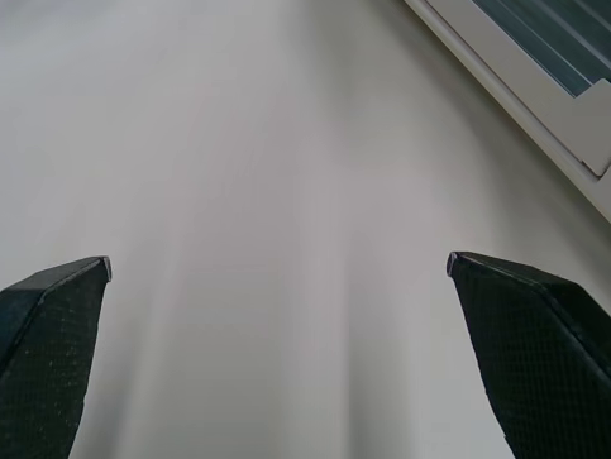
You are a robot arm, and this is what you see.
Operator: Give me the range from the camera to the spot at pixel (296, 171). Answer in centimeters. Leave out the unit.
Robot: 22.8
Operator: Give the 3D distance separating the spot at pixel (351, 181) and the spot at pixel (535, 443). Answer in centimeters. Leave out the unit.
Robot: 15.9
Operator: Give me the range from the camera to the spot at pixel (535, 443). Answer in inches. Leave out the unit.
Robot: 3.0
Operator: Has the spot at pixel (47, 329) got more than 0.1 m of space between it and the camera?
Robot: no
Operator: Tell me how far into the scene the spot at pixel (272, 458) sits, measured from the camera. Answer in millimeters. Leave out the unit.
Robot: 149
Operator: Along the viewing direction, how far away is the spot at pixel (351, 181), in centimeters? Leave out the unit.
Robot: 22.5
